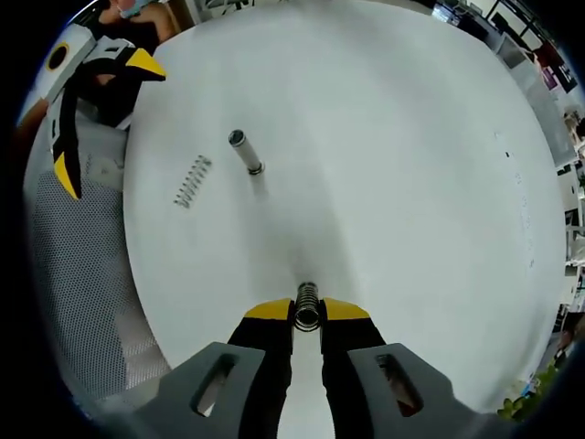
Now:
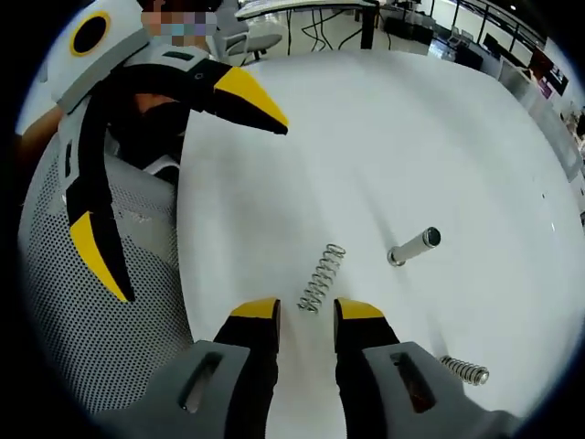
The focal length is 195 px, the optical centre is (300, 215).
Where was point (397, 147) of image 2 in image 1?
[289, 75]
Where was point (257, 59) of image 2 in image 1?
[238, 9]
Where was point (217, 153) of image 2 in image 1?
[153, 101]
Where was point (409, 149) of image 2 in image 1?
[301, 76]
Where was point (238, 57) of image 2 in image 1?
[218, 9]
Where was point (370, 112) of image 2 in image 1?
[278, 50]
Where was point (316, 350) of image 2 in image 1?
[186, 238]
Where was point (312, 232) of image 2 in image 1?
[194, 147]
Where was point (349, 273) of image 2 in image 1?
[213, 175]
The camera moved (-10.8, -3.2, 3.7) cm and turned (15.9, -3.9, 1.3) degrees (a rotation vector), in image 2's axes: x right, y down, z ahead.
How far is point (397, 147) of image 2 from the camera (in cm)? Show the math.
Match in image 1: (289, 75)
Lens distortion: too large to triangulate
Depth by eye ~ 18.6 cm
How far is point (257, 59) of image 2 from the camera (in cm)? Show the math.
Match in image 1: (238, 9)
Lens distortion: too large to triangulate
Depth by eye ~ 165.5 cm
